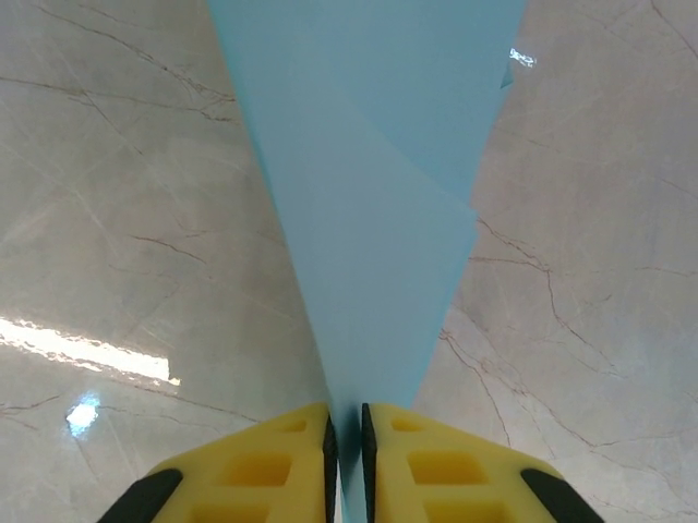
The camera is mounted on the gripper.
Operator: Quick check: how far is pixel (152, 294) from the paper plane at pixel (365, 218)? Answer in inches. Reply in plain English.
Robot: In the real scene, pixel (152, 294) and the paper plane at pixel (365, 218) are separated by 2.4 in, point to point.
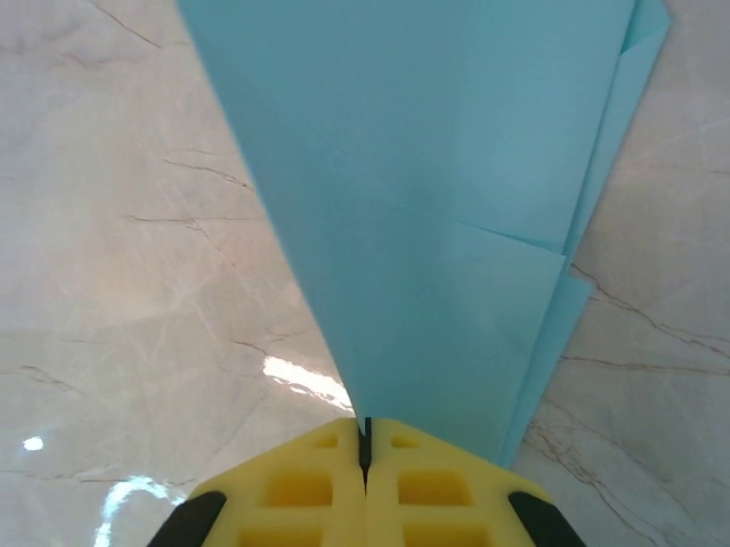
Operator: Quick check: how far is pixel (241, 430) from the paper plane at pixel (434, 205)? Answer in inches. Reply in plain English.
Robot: In the real scene, pixel (241, 430) and the paper plane at pixel (434, 205) are separated by 3.2 in, point to point.
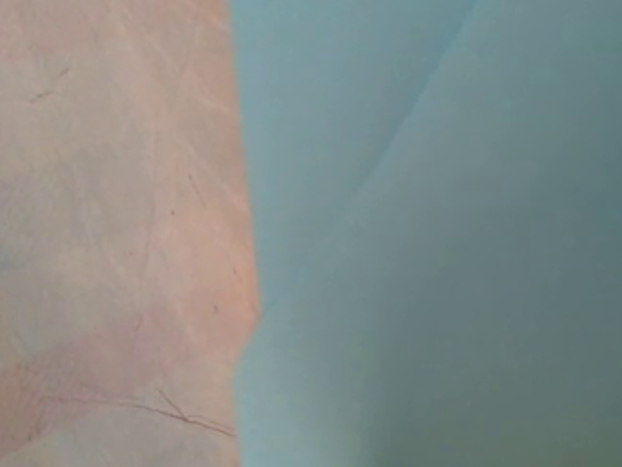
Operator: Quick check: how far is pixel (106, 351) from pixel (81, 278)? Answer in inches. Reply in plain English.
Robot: In the real scene, pixel (106, 351) and pixel (81, 278) are separated by 0.5 in, point to point.
